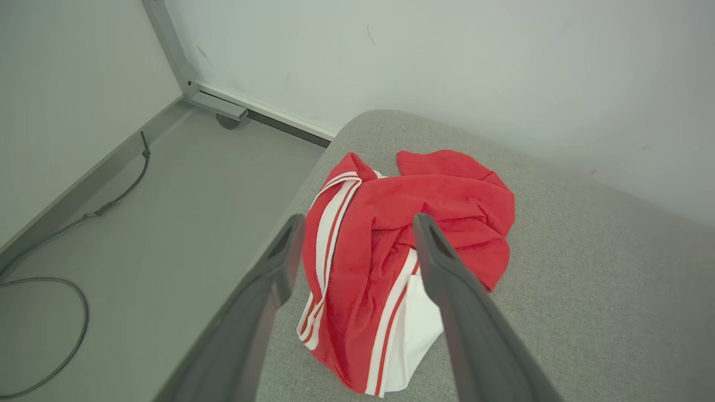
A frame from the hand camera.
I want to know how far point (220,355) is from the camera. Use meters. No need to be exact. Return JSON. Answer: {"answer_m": 0.06}
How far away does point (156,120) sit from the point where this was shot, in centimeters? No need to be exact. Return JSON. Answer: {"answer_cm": 78}
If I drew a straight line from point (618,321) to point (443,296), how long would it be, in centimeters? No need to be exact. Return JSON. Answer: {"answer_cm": 33}
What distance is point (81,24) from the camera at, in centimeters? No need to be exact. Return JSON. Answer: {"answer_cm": 47}
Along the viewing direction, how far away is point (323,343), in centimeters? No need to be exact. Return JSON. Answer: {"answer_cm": 22}
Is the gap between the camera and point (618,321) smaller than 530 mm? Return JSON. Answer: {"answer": true}
